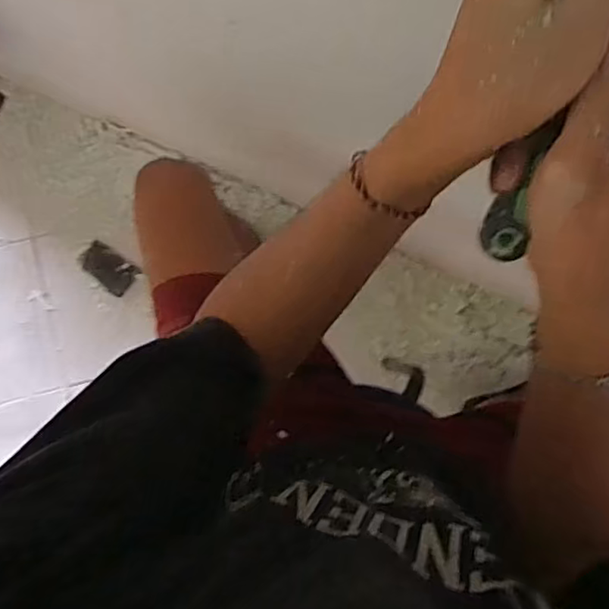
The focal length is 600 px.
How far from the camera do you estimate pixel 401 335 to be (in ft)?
3.72

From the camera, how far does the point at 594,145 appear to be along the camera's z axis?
0.774 feet

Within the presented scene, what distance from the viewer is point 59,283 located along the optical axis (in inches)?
46.20

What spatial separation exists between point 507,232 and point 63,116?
108.6cm

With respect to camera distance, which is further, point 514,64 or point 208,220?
point 208,220

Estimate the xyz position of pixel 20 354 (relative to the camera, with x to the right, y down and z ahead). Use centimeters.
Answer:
(-55.3, 9.6, 117.3)

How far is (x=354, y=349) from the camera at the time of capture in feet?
3.74

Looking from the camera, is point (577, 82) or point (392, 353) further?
point (392, 353)

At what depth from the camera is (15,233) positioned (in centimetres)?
118.2

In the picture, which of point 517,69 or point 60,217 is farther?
point 60,217

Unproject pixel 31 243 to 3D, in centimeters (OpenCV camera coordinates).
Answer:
(-53.2, -11.9, 117.6)

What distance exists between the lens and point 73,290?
1.17 meters

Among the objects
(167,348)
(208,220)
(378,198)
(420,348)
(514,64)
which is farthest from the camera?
(420,348)

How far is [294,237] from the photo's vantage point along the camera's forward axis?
0.33 m

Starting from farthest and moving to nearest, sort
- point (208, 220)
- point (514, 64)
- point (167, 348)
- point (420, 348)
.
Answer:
point (420, 348) → point (208, 220) → point (167, 348) → point (514, 64)

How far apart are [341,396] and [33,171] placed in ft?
2.83

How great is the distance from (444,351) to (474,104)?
0.92 m

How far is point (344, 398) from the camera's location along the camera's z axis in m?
0.63

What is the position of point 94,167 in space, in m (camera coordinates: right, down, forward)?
(-0.406, -0.264, 1.165)

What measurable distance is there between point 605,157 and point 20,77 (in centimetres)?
117.2

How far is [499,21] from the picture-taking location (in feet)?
0.74

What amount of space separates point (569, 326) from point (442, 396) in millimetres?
872

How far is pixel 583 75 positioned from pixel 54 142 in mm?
1139
